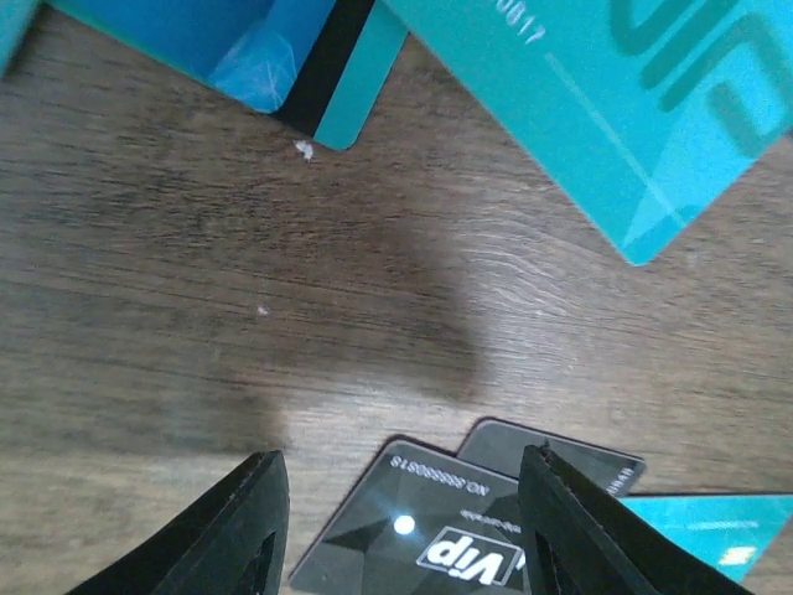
(1) Does nudging the blue card seen at (306, 62) on its left side, as the camera sees it, move it farther or closer, relative to the teal card seen at (648, 102)?
Solution: Closer.
(2) To approach the teal card seen at (648, 102) from its side facing away from the gripper, should you come in from the left or right, in the camera's view?
Solution: Right.
(3) If a text caption were centered exactly between the blue card seen at (306, 62) and the black VIP card seen at (493, 445), on which side of the caption would the black VIP card seen at (493, 445) be: left or right?
Solution: Right.
(4) If both were the same real size, which would look bigger in the photo: the blue card seen at (306, 62) or the black VIP card seen at (493, 445)?
Solution: The blue card.
